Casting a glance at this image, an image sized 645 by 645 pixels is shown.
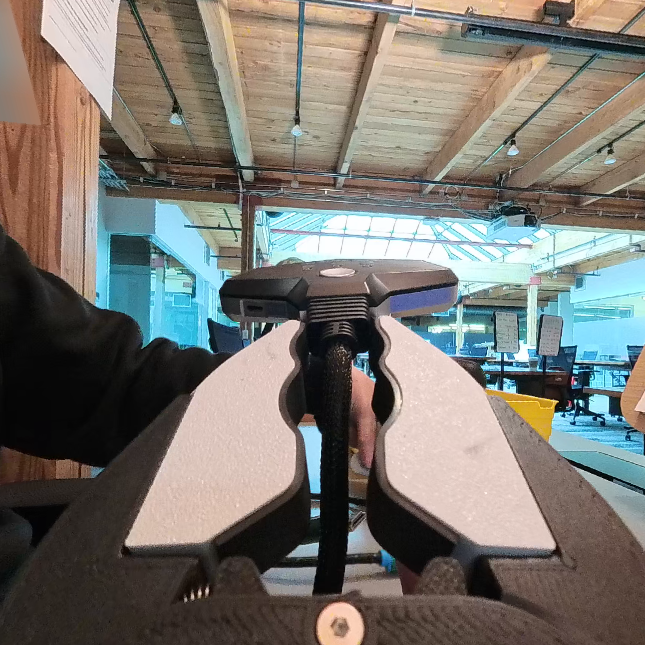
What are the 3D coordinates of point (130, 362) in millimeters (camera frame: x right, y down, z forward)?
(-195, 44, 419)

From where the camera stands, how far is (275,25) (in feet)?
11.024

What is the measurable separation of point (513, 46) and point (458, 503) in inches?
170.34

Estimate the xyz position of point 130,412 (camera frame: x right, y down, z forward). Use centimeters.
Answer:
(-18.9, 9.2, 40.4)

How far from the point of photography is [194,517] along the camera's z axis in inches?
2.59

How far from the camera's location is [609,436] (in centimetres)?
427.5

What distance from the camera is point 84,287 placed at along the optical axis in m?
0.956

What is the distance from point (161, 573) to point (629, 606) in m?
0.067

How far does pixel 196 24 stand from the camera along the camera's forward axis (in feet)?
11.141

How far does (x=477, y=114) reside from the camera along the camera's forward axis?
4.172m

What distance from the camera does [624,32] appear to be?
3192 millimetres

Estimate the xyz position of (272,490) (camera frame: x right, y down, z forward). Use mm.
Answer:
(-9, 30, 70)

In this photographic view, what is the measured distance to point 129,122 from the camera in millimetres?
4653

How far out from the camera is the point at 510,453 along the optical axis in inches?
2.98

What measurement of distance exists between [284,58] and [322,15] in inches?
22.58
